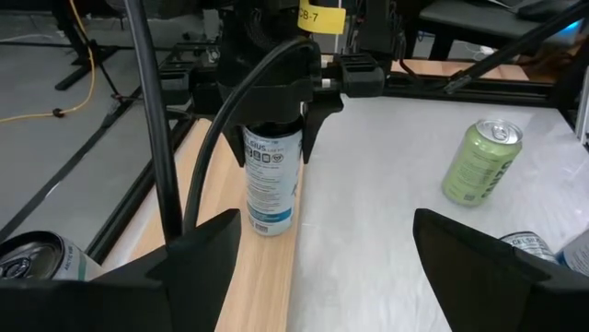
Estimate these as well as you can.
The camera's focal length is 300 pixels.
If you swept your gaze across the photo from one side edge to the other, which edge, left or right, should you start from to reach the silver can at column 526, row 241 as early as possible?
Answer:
Right
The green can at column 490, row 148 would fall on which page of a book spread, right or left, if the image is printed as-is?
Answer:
Right
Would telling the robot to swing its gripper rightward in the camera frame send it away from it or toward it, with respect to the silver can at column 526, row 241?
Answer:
Toward it
